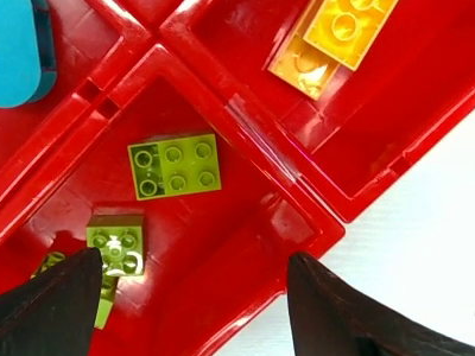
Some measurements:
How far apart are the fingertips and the lime green brick at <177, 166>? Tell me briefly.
Around 0.110 metres to the lime green brick at <177, 166>.
Relative to the hand, does the teal-blue lego at <0, 20> fall on the left or right? Tell me briefly.
Looks like left.
